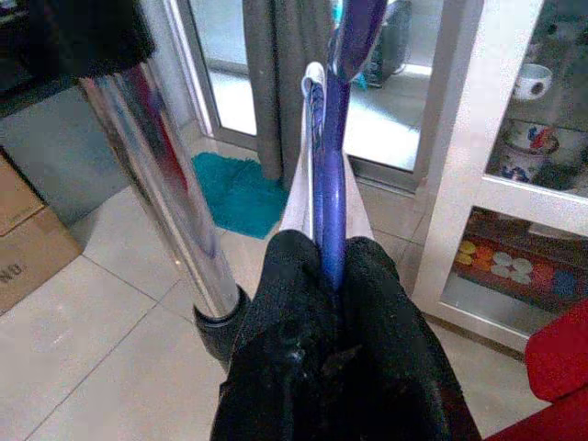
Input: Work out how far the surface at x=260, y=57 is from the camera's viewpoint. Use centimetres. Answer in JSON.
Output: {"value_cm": 92.2}
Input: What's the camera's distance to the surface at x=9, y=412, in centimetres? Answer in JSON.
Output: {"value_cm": 87.5}
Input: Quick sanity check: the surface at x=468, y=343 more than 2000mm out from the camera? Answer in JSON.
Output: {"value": false}
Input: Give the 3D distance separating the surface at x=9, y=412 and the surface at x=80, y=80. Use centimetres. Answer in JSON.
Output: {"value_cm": 112.5}
